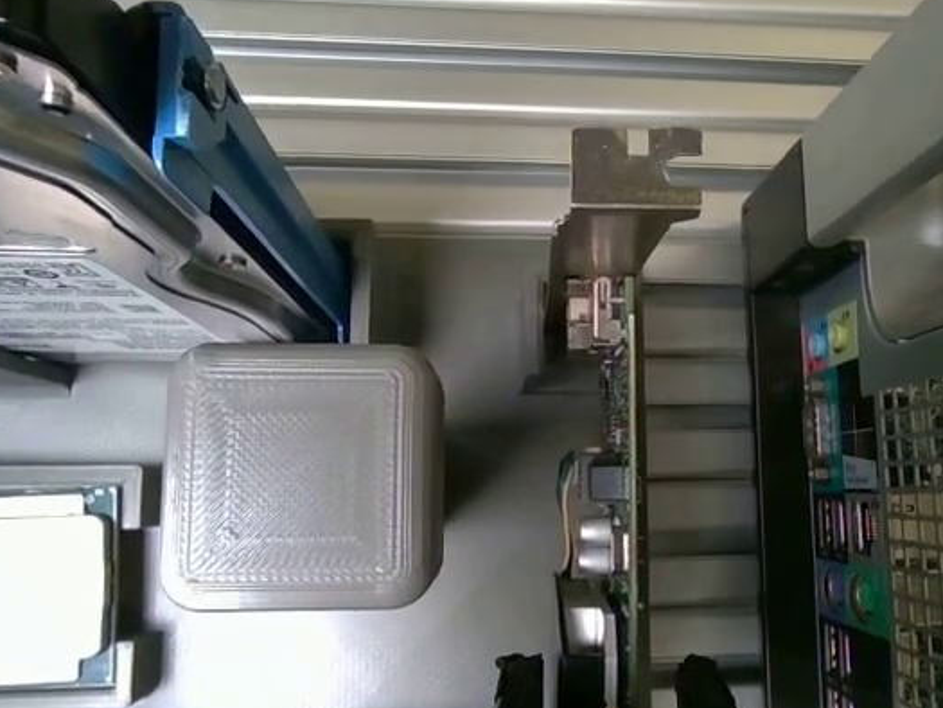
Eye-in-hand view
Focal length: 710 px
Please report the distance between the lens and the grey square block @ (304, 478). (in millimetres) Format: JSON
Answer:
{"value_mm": 74}
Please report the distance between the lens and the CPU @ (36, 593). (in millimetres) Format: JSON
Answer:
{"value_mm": 189}
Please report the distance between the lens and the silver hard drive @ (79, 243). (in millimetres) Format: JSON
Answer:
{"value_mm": 108}
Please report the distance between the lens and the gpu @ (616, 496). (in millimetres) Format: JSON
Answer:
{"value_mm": 140}
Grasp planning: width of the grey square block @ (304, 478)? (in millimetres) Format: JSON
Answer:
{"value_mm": 29}
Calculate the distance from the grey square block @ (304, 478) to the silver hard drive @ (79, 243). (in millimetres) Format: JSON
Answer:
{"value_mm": 67}
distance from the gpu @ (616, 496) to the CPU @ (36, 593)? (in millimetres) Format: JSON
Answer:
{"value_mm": 163}
